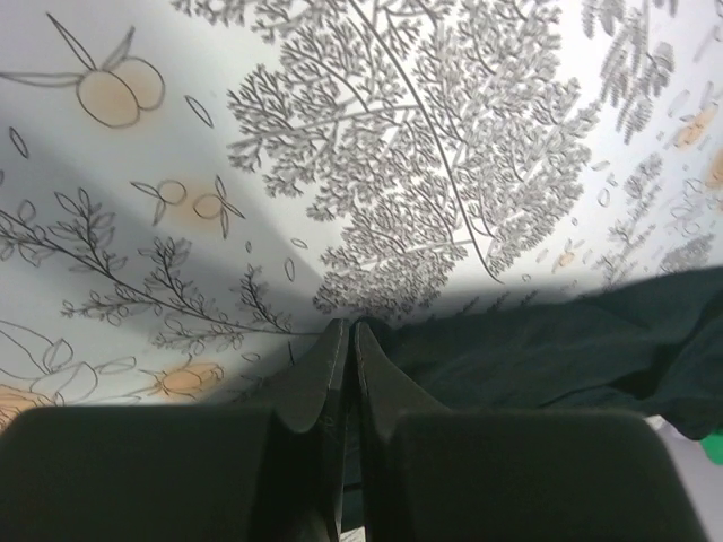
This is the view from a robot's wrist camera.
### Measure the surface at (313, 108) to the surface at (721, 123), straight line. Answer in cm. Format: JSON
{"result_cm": 17.1}

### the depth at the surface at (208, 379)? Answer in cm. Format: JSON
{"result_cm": 14.8}

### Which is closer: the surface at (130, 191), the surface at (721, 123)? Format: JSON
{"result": "surface at (130, 191)"}

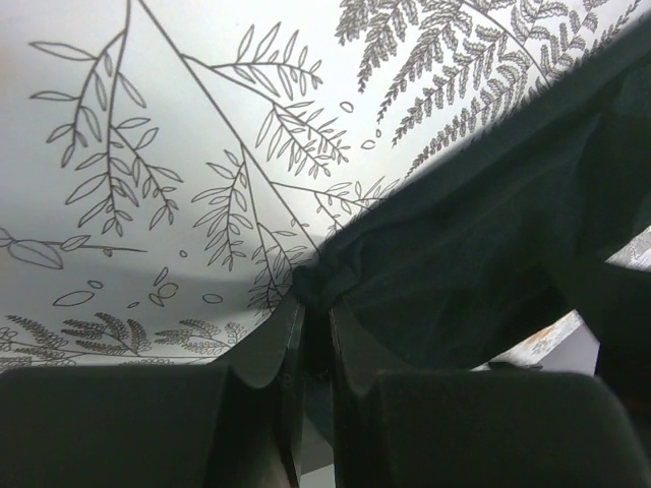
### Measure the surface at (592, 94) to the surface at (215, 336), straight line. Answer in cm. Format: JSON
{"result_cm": 17.0}

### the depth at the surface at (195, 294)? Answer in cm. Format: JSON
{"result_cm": 12.2}

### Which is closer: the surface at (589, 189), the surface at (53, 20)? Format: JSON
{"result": "surface at (53, 20)"}

